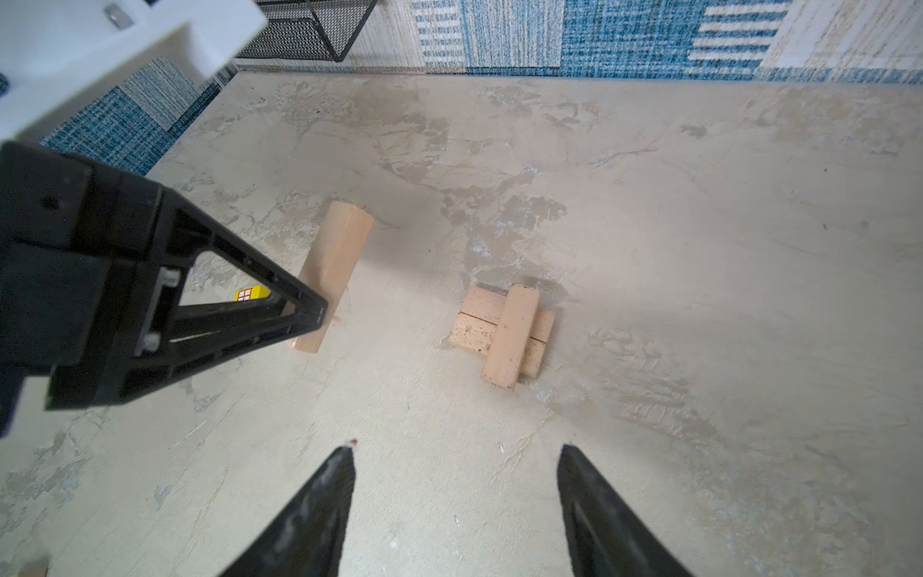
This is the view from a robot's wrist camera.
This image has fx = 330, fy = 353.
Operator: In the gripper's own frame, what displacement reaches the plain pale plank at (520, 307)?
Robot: right by 0.052 m, down by 0.041 m and forward by 0.154 m
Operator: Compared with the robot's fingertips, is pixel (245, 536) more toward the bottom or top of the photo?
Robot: bottom
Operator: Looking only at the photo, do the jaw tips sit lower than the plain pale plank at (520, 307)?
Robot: yes
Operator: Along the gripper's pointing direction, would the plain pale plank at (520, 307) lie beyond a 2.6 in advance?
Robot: yes
